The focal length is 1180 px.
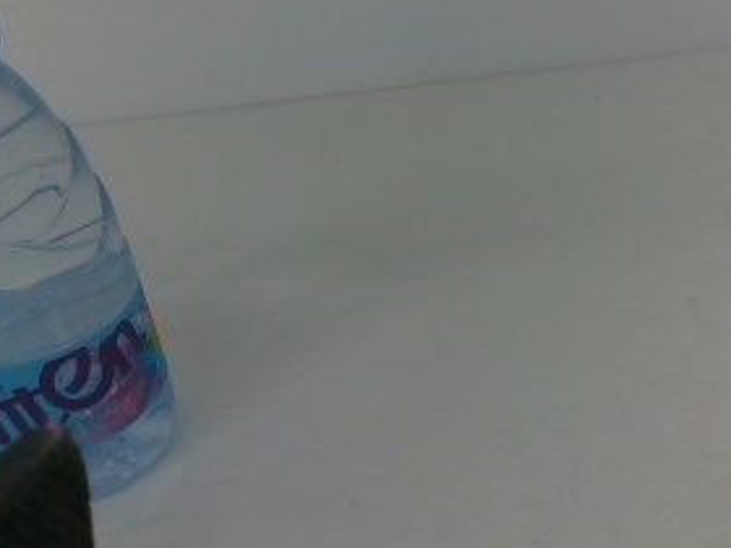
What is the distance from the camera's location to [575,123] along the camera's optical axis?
0.576 metres

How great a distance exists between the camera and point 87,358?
361mm

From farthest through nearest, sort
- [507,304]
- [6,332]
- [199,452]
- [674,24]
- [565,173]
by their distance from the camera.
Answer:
[674,24] → [565,173] → [507,304] → [199,452] → [6,332]

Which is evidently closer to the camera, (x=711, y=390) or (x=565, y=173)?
(x=711, y=390)

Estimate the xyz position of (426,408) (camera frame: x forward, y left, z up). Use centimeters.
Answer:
(40.2, -2.1, -4.5)

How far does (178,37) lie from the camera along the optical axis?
630 mm

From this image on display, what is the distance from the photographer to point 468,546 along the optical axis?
34.5 centimetres

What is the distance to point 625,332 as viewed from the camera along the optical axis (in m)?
0.422

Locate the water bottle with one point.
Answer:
(22, 257)

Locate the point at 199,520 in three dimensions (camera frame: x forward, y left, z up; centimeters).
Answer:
(37.2, 5.1, -7.6)

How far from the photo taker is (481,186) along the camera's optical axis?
0.533m

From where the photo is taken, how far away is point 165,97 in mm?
652

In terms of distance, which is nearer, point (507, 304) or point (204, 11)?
point (507, 304)

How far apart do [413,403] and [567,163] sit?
0.597ft

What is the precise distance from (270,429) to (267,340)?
0.178ft

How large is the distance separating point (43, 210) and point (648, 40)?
0.383m

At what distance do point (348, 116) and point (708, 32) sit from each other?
0.637ft

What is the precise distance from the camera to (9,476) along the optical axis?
0.343 feet
